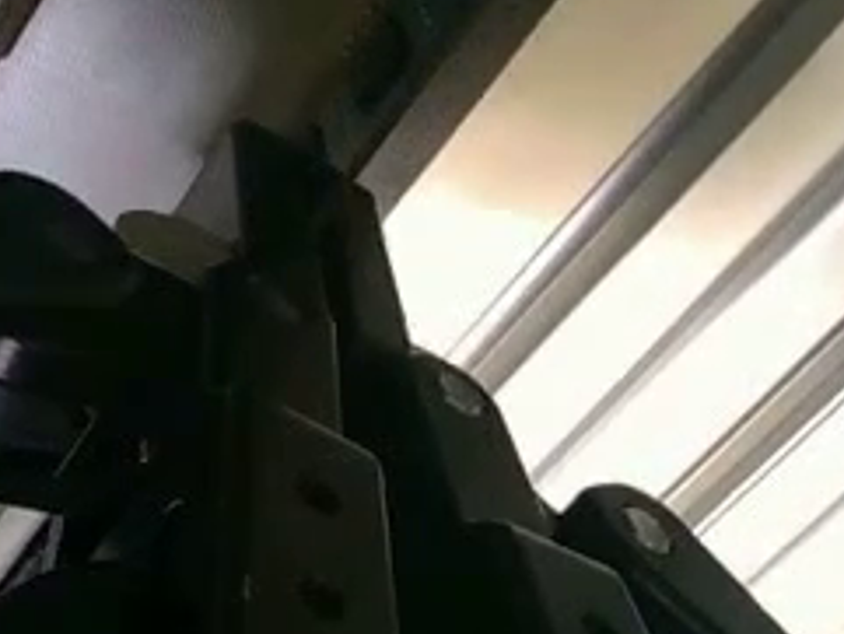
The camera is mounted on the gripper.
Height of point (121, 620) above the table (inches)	3.4
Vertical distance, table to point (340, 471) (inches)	2.9
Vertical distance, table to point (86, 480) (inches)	2.4
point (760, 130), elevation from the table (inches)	0.0
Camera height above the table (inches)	5.9
